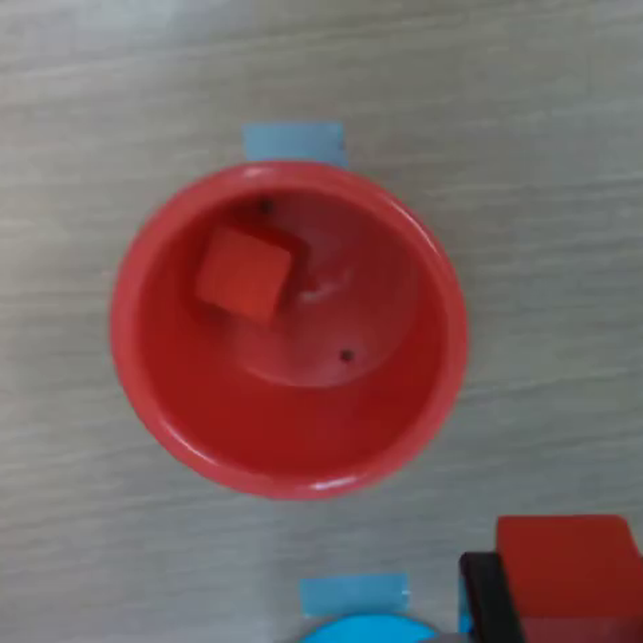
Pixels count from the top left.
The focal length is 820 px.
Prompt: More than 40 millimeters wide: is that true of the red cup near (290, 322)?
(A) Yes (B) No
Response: (A) Yes

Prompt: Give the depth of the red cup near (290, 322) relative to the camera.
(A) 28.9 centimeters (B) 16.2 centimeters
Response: (A) 28.9 centimeters

